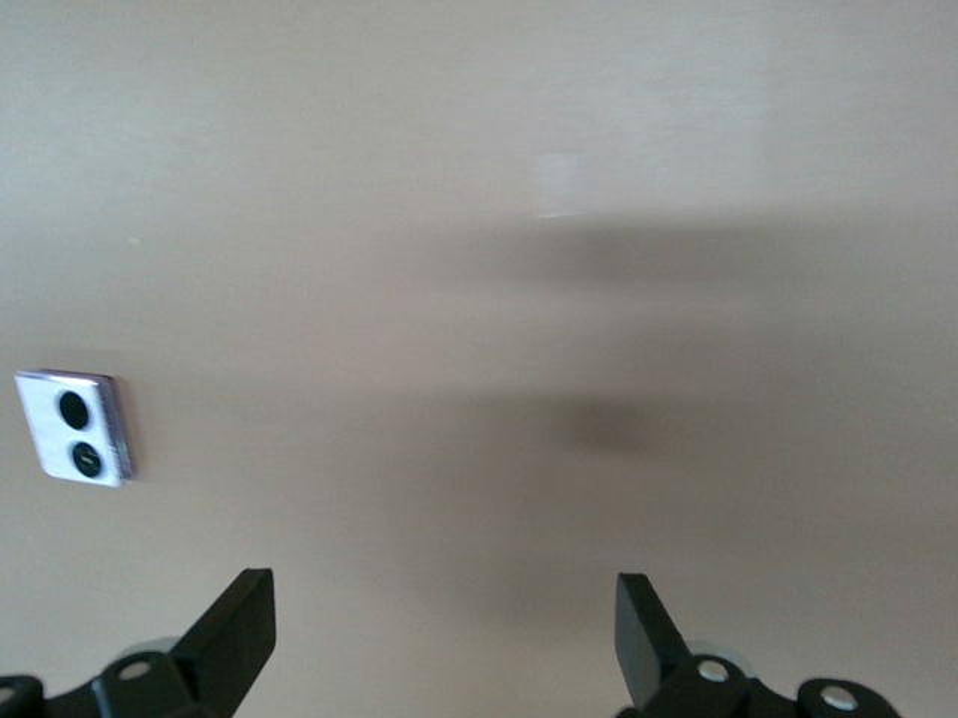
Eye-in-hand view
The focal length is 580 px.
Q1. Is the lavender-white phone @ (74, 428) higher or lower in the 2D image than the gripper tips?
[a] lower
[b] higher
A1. b

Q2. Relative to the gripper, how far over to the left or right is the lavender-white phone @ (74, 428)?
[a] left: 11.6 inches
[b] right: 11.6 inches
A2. a

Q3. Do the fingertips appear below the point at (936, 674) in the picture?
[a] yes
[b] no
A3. b

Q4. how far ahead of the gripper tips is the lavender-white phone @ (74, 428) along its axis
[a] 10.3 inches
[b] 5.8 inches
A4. a

